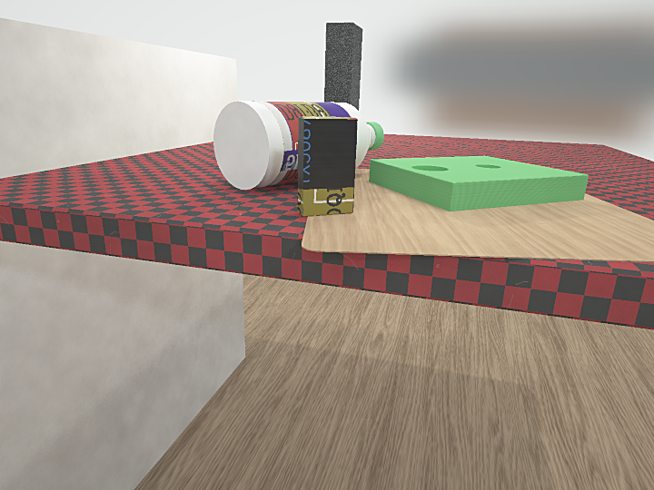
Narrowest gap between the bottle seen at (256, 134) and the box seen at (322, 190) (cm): 5.6 cm
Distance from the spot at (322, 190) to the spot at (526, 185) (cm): 15.9 cm
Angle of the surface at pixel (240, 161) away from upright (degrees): 0°
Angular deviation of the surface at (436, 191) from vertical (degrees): 0°
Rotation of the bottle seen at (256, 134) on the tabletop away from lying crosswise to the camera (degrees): 49°
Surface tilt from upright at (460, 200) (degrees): 0°
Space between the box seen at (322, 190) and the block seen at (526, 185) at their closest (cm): 6.7 cm
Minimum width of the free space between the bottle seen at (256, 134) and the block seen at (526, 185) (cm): 1.6 cm
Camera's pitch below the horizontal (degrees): 18°
